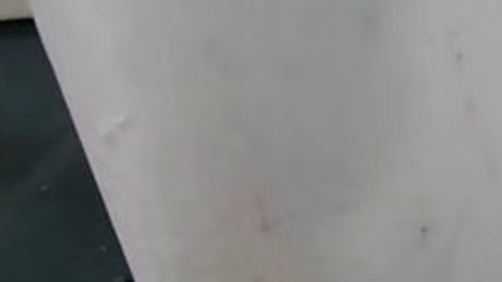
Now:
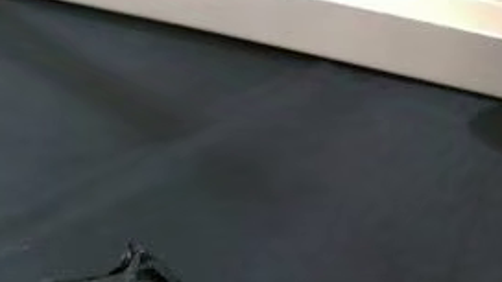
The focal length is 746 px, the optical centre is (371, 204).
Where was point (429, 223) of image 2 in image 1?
hidden
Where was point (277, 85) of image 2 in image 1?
hidden
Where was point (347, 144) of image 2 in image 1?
hidden
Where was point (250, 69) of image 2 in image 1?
hidden
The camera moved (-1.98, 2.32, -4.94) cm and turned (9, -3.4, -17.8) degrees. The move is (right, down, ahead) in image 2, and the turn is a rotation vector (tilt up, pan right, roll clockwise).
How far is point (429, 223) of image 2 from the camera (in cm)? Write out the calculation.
Match in image 1: hidden, so can't triangulate
Depth ≈ 30.7 cm
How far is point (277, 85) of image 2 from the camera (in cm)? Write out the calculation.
Match in image 1: hidden, so can't triangulate
Depth ≈ 39.5 cm
